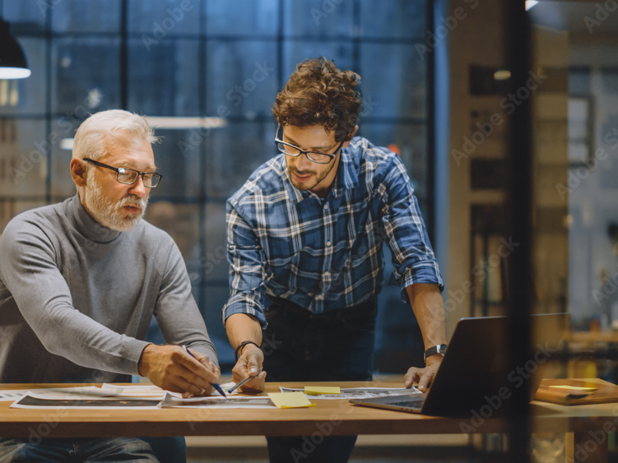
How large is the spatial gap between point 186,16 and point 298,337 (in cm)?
263

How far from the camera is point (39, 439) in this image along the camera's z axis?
144 cm

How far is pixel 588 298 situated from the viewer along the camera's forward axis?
9.33 feet

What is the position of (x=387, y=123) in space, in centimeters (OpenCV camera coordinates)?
(51, -70, 416)

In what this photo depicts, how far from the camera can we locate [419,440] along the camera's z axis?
394 cm

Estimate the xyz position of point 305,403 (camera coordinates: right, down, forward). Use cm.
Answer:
(-1, 36, 133)

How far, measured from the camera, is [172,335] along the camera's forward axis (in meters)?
1.82

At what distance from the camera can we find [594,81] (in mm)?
3758

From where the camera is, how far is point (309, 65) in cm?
199

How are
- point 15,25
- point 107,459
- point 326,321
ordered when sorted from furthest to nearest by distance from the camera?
point 15,25, point 326,321, point 107,459

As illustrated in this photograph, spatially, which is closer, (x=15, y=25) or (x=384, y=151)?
(x=384, y=151)

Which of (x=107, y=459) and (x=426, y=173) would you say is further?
(x=426, y=173)

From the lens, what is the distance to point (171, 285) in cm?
190

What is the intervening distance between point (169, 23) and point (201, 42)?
0.74ft

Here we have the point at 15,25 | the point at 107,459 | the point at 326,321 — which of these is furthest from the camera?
the point at 15,25

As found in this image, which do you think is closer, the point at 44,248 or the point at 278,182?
the point at 44,248

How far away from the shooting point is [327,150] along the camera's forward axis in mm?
1840

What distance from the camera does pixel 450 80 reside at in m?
4.18

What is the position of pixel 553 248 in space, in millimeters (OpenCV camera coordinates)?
(313, 22, 832)

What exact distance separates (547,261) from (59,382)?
1.35m

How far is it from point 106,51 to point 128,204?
2.45 meters

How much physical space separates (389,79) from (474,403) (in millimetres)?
3187

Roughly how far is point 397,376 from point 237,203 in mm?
2360
